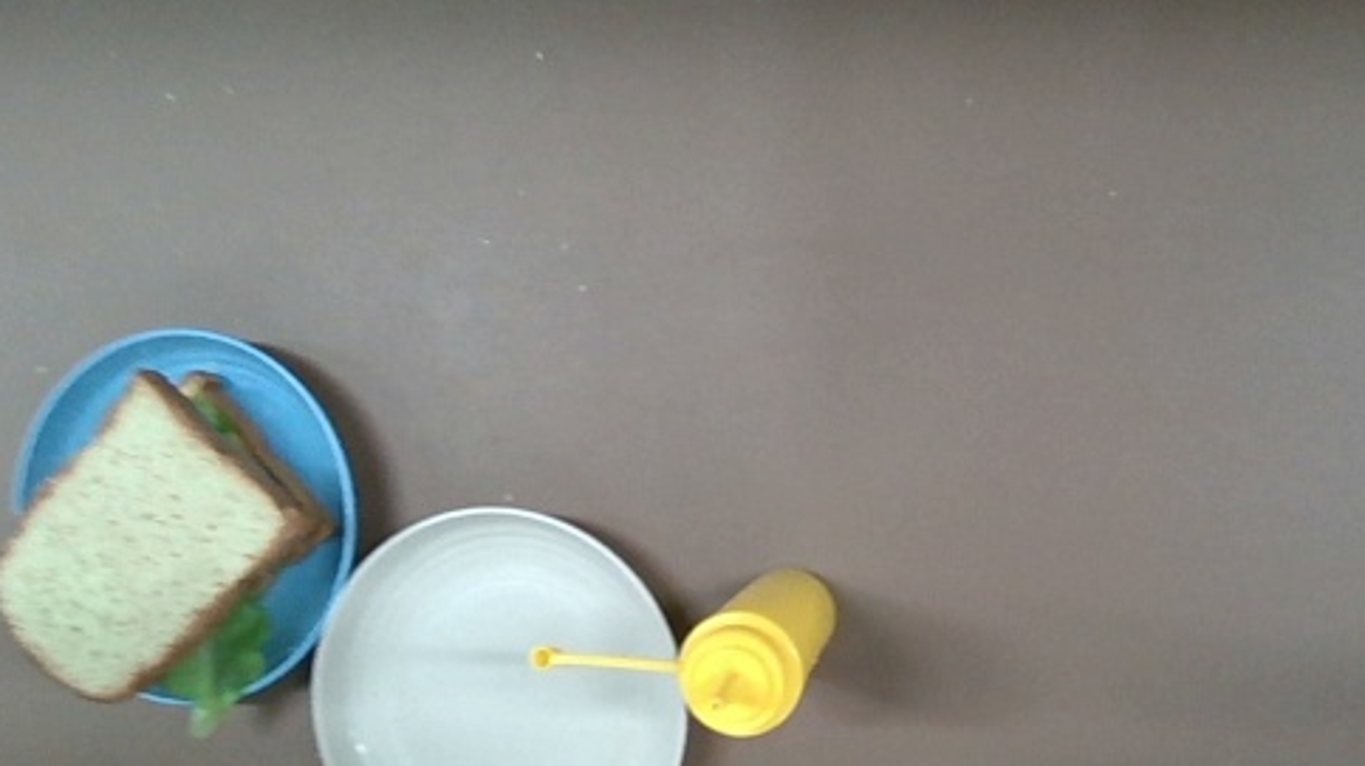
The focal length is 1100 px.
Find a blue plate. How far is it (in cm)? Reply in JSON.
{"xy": [258, 383], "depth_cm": 57.9}
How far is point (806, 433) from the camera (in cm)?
54.6
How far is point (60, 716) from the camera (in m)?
0.62
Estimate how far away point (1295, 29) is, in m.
0.51
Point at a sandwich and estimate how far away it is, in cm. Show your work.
Pixel: (134, 575)
Endpoints: (66, 684), (265, 442)
Span in pixels = sqrt((265 - 66)^2 + (684 - 442)^2) = 313 px
Physical span: about 15.0 cm
Depth = focal length * physical span / span in pixels = 1100 * 15.0 / 313 = 52.7 cm
